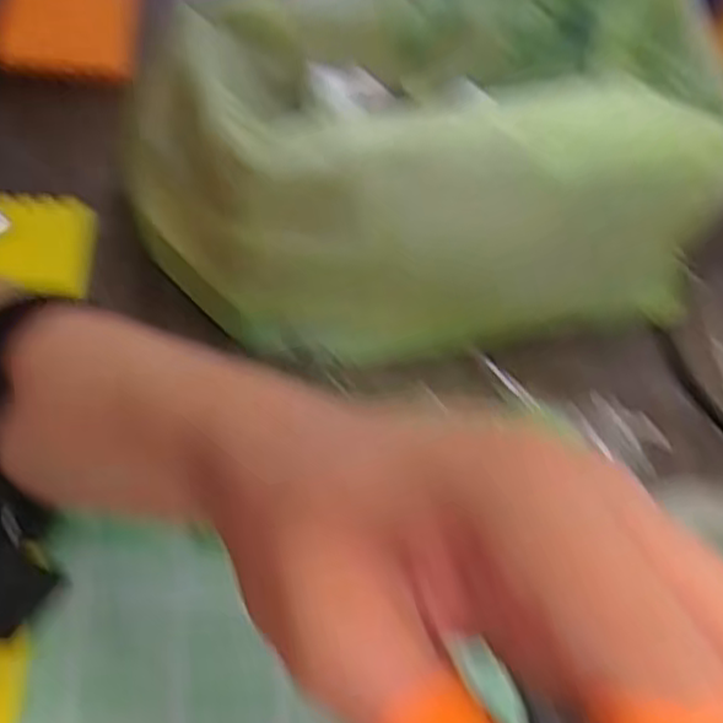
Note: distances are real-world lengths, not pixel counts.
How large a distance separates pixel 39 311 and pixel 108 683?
0.472ft

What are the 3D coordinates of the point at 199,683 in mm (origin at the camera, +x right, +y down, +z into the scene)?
(-62, 122, 295)

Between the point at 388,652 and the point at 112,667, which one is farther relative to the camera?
the point at 112,667

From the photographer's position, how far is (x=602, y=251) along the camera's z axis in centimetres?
40.9

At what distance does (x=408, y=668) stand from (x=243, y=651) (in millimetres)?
173

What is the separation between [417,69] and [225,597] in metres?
0.315

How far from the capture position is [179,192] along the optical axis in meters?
0.366

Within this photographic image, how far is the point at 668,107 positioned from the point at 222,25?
8.82 inches

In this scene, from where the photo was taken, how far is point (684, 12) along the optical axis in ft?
1.439

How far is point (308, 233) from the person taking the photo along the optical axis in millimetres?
353

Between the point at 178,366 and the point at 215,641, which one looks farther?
the point at 215,641

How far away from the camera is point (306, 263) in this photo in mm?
369

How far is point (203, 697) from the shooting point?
0.962ft

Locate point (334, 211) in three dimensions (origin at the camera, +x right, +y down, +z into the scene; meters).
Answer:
(-0.012, -0.065, 0.343)

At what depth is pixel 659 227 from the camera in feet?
1.348

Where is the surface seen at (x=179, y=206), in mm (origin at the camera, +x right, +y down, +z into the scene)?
(-85, -72, 366)

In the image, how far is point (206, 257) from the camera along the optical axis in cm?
36.9

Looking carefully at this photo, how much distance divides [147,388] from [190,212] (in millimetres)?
155

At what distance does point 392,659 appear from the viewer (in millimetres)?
149

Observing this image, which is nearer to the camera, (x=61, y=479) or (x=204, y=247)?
(x=61, y=479)

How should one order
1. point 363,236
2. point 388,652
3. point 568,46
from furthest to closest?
1. point 568,46
2. point 363,236
3. point 388,652

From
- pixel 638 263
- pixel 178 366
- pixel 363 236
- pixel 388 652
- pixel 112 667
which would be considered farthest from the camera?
pixel 638 263

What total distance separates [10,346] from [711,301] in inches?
14.61
